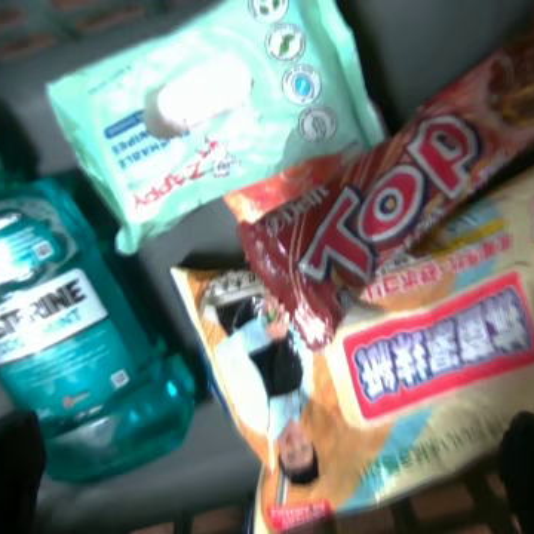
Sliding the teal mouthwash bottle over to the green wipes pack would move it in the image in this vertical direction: up.
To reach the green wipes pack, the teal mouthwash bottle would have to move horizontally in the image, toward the right.
